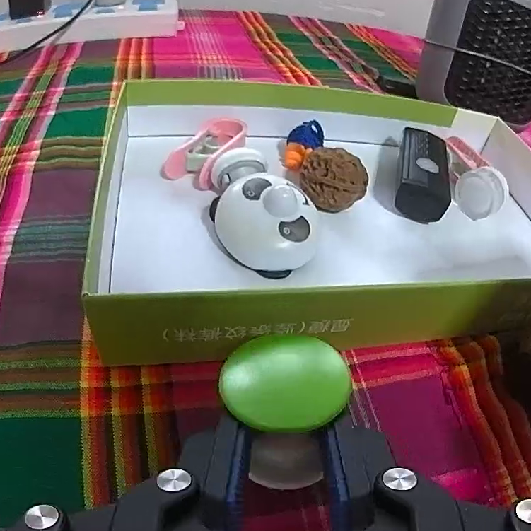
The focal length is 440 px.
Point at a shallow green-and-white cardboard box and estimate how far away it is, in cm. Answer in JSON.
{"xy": [163, 293], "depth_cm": 11.1}
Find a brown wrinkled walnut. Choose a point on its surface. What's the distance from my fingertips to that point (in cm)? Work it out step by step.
Where the fingertips would meet: at (282, 398), depth ≈ 13.1 cm
Brown wrinkled walnut: at (332, 175), depth ≈ 18.9 cm
Ahead = object depth - fingertip depth = 18.9 - 13.1 = 5.8 cm
Right of the fingertips ≈ 2.2 cm
Down from the fingertips ≈ -8.3 cm
Distance = sqrt(ahead^2 + right^2 + down^2) = sqrt(5.8^2 + 2.2^2 + (-8.3)^2) = 10.4 cm
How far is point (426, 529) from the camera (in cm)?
6.2
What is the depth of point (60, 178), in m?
0.191
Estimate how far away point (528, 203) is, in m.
0.241
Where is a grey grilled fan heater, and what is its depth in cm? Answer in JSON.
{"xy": [493, 42], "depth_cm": 26.0}
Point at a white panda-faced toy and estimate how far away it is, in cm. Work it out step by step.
Position in the image: (266, 220)
Edges: (227, 251), (288, 181)
Span in pixels = sqrt((288 - 227)^2 + (251 - 181)^2) = 93 px
True span ≈ 3.7 cm
Distance = focal length * true span / span in pixels = 440 * 3.7 / 93 = 17.5 cm
